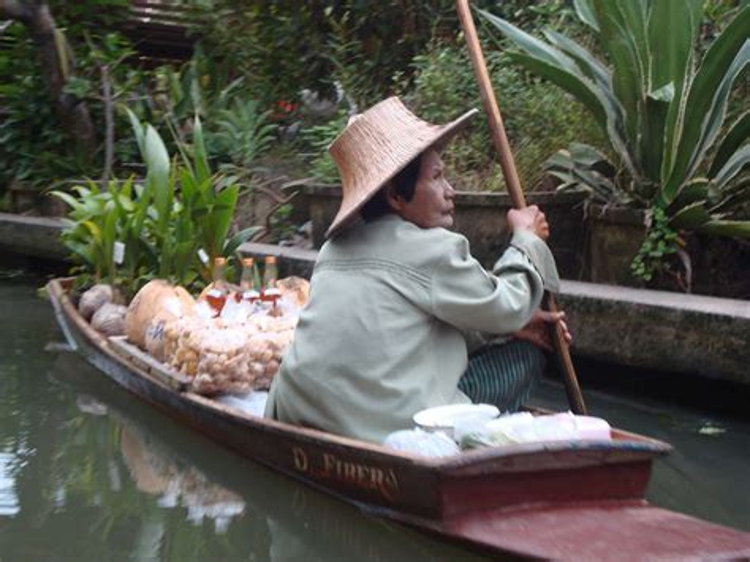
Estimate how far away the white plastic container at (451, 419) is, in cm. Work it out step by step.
Edge pixels: (416, 424), (500, 412)
Real size ≈ 26.0 cm
Size in the image = √((500 - 416)² + (424 - 412)²) = 85 px
Focal length ≈ 1110 px
Depth = focal length × real size / size in the image = 1110 × 26.0 / 85 = 339.5 cm
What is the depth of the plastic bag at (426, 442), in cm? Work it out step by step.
Edge pixels: (385, 438), (460, 450)
Real size ≈ 22.8 cm
Size in the image = √((460 - 385)² + (450 - 438)²) = 76 px
Depth = focal length × real size / size in the image = 1110 × 22.8 / 76 = 333.0 cm
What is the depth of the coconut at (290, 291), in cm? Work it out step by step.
Edge pixels: (275, 285), (309, 285)
Real size ≈ 16.5 cm
Size in the image = 309 - 275 = 34 px
Depth = focal length × real size / size in the image = 1110 × 16.5 / 34 = 538.7 cm
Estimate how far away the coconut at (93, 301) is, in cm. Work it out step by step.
Edge pixels: (78, 312), (111, 286)
Real size ≈ 23.0 cm
Size in the image = √((111 - 78)² + (312 - 286)²) = 42 px
Depth = focal length × real size / size in the image = 1110 × 23.0 / 42 = 607.9 cm
